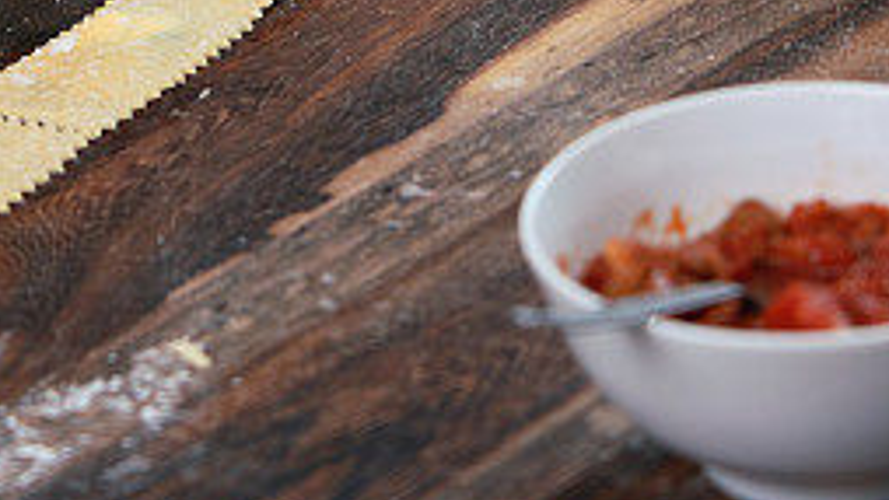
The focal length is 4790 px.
- Please tell me the depth of the spoon in bowl as seen from the camera. (in metres) Digits only.
= 1.31
- Please tell me the depth of the point at <754, 459> as seen from the camera. (in metres) Digits only.
= 1.30
- Please tell me the depth of the point at <390, 47> as seen from the camera. (in metres) Digits only.
= 1.57
- Please tell me the depth of the point at <267, 421> as seen from the camera. (in metres) Digits only.
= 1.38
- Please tell me the depth of the point at <820, 463> as seen from the camera. (in metres) Digits only.
= 1.30
- Please compute the straight-line distance between the spoon in bowl at <635, 309> and the point at <390, 47>. (in metres) Digits only.
= 0.26
- Estimate how far the point at <820, 463> lies from the point at <754, 459> in the physical scene. (in metres) Digits only.
= 0.02
